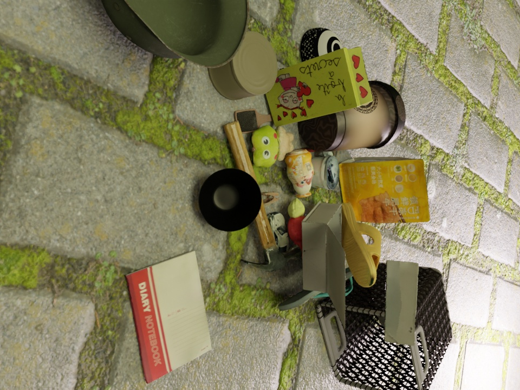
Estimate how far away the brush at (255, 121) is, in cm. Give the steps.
Opposite edges: (234, 120), (270, 115)
Physical span parallel to the image plane: about 7.9 cm
Span in the image = sqrt((270 - 234)^2 + (120 - 115)^2) = 36 px
Focal length: about 500 px
Depth = focal length * physical span / span in the image = 500 * 7.9 / 36 = 109.7 cm
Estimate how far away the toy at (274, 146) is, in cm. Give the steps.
Opposite edges: (268, 124), (268, 167)
Physical span parallel to the image plane: about 9.4 cm
Span in the image = 167 - 124 = 43 px
Depth = focal length * physical span / span in the image = 500 * 9.4 / 43 = 109.3 cm
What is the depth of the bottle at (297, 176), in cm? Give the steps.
Opposite edges: (296, 149), (305, 197)
Physical span parallel to the image plane: about 11.2 cm
Span in the image = sqrt((305 - 296)^2 + (197 - 149)^2) = 49 px
Depth = focal length * physical span / span in the image = 500 * 11.2 / 49 = 114.3 cm
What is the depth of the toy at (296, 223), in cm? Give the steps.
Opposite edges: (298, 197), (294, 244)
Physical span parallel to the image plane: about 10.7 cm
Span in the image = sqrt((298 - 294)^2 + (244 - 197)^2) = 47 px
Depth = focal length * physical span / span in the image = 500 * 10.7 / 47 = 113.8 cm
